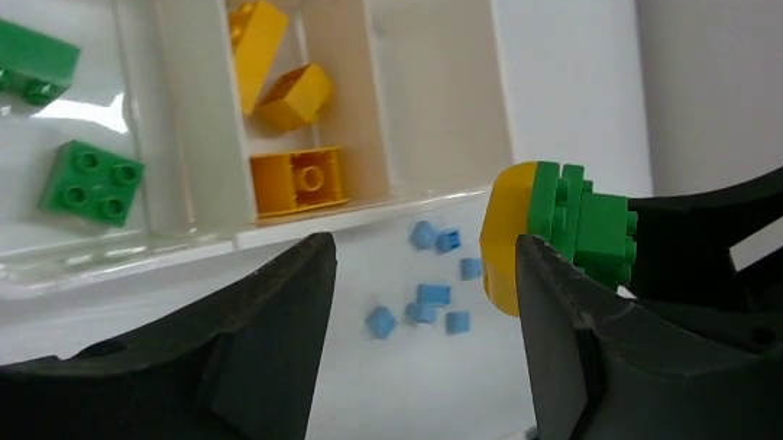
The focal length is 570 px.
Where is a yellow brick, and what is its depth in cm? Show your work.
Location: (293, 104)
Edges: (277, 127), (321, 66)
Size in pixels = sqrt((321 - 277)^2 + (127 - 66)^2) = 75 px
Real size ≈ 4.4 cm
Depth = focal length * real size / size in pixels = 570 * 4.4 / 75 = 33.4 cm
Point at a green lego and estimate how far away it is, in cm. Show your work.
Location: (93, 183)
Edges: (81, 216), (104, 150)
Size in pixels = sqrt((104 - 81)^2 + (216 - 150)^2) = 70 px
Real size ≈ 3.0 cm
Depth = focal length * real size / size in pixels = 570 * 3.0 / 70 = 24.4 cm
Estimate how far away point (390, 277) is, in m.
0.401
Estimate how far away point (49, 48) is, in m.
0.228
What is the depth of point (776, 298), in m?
0.230
